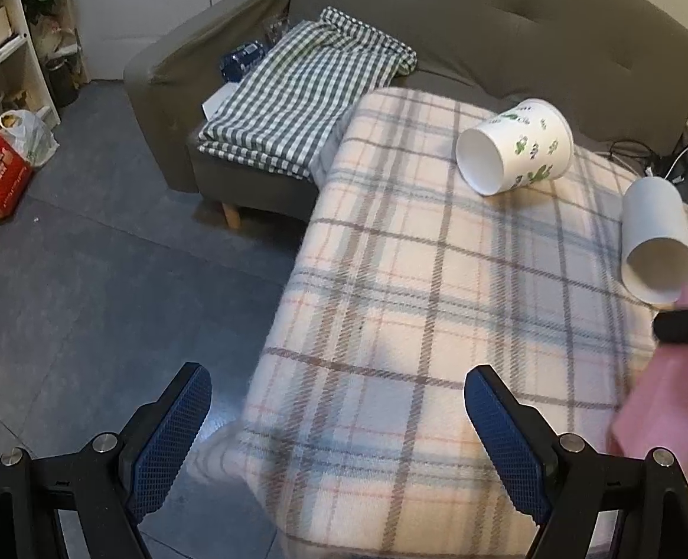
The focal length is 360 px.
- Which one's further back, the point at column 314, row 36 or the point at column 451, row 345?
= point at column 314, row 36
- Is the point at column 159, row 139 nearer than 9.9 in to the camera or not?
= Nope
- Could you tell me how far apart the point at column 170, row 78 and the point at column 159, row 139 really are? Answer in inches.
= 5.1
